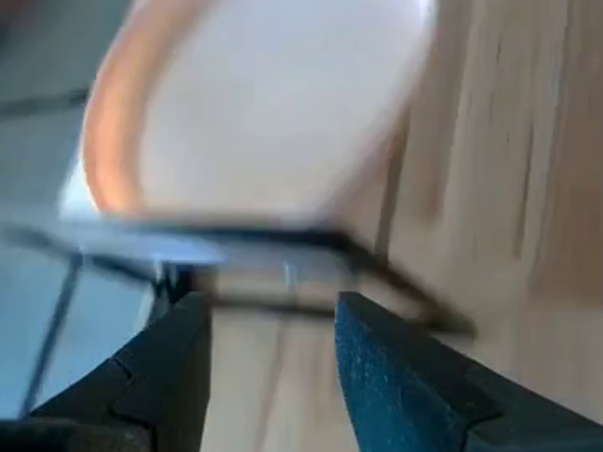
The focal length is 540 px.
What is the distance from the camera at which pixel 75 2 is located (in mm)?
2713

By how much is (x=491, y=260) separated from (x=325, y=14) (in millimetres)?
169

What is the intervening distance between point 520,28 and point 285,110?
21.9 centimetres

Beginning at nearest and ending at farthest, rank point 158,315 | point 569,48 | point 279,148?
1. point 279,148
2. point 569,48
3. point 158,315

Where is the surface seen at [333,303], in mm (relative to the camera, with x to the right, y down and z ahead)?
(20, 51, 358)

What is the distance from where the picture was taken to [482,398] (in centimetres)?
6.8

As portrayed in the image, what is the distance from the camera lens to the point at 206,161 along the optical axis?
24.8 centimetres

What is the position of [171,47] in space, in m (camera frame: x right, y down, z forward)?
(-0.074, -0.102, 0.298)

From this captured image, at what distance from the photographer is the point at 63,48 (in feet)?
8.416

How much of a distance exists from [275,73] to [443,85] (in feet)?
0.580

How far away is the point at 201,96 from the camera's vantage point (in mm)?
269

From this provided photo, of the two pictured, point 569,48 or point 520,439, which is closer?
point 520,439

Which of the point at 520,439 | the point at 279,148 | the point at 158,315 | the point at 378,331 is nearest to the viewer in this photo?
the point at 520,439

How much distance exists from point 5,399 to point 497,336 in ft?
6.256

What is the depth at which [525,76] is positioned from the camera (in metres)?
0.359

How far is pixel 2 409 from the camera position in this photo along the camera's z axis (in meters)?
1.727

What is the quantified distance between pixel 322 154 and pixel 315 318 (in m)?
0.168

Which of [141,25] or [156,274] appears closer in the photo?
[141,25]

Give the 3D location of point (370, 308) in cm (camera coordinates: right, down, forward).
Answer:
(1.2, 1.5, 9.9)

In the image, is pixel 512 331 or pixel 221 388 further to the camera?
pixel 221 388

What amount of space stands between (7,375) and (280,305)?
5.943 ft

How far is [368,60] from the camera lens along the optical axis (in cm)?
22.6

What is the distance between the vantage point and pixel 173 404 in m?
0.065
